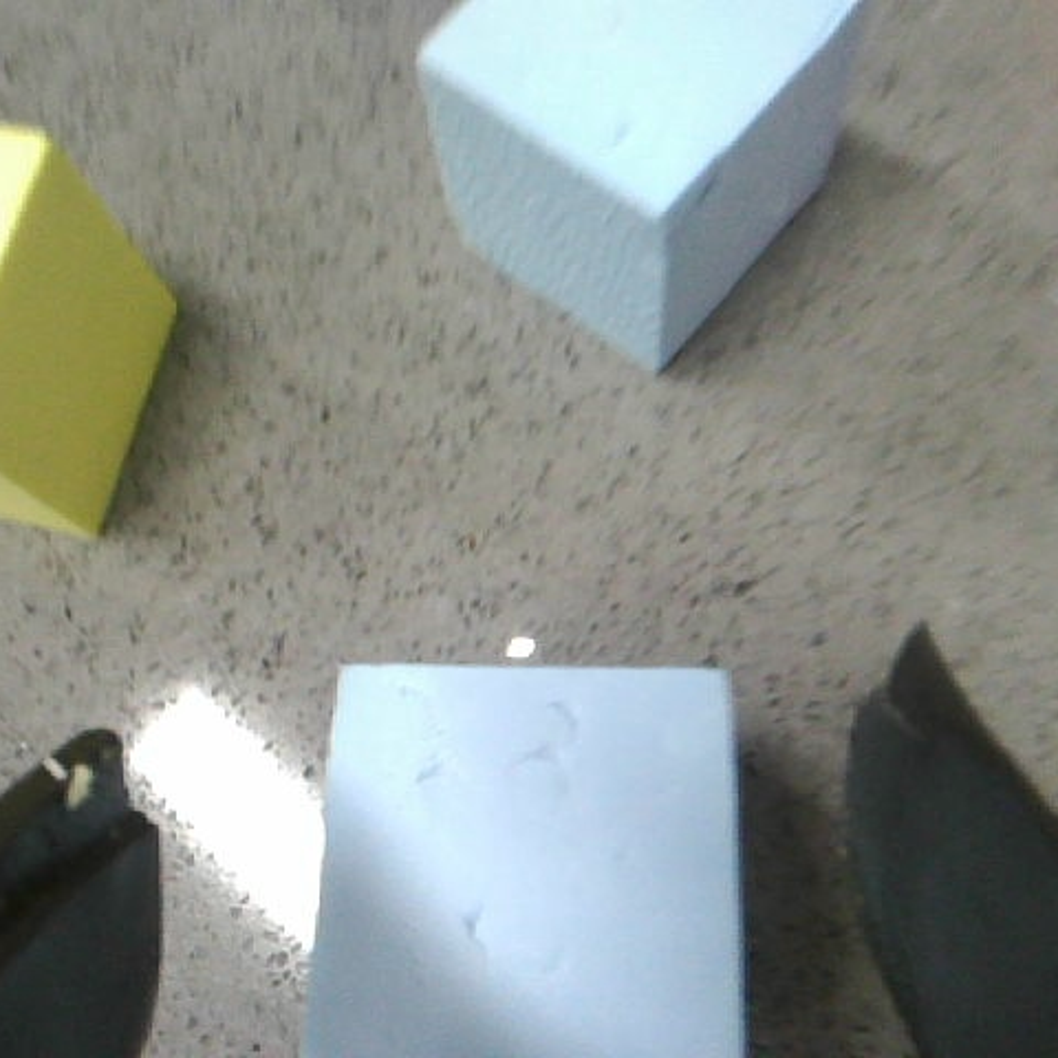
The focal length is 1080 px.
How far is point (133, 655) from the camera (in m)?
0.23
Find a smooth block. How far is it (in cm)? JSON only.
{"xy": [532, 862], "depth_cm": 15.0}
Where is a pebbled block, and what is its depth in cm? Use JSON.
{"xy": [642, 144], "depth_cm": 18.8}
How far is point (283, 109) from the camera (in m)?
0.28
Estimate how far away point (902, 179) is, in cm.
24.7
